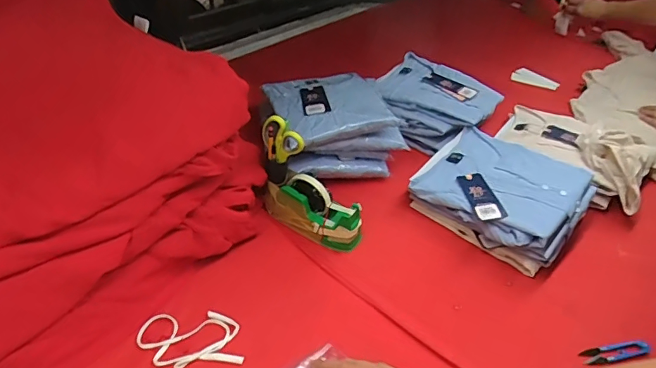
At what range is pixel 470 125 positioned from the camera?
95.2 centimetres

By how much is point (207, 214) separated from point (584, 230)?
0.673 m

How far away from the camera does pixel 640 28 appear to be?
1430 millimetres

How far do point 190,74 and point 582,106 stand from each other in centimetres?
99.8

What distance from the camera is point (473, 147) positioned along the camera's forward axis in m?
0.895

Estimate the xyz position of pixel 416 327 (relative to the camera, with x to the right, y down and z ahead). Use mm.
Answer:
(129, 210, 676)

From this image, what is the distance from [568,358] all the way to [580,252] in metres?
0.242

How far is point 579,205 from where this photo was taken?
78.4 cm

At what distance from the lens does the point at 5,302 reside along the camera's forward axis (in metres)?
0.531

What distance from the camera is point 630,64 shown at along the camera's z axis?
4.577 ft

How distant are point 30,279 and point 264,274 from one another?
315 mm

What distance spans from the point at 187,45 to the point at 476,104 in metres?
0.997

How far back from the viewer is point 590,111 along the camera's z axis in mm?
1203

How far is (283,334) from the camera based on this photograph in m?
0.659

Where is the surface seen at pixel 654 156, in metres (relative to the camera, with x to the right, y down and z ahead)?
(0.684, -0.058, 0.971)

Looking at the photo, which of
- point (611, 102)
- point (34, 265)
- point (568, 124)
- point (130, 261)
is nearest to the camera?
point (34, 265)

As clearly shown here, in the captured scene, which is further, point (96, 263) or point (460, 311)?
point (460, 311)

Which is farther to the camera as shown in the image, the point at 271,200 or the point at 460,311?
the point at 271,200

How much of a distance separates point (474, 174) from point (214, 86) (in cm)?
47.9

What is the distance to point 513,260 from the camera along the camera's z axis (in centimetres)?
76.9

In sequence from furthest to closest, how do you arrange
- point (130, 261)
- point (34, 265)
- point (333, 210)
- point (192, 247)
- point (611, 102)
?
point (611, 102) > point (333, 210) > point (192, 247) > point (130, 261) > point (34, 265)

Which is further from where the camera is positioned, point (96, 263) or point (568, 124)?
point (568, 124)

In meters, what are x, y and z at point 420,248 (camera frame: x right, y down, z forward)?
(0.159, 0.111, 0.793)
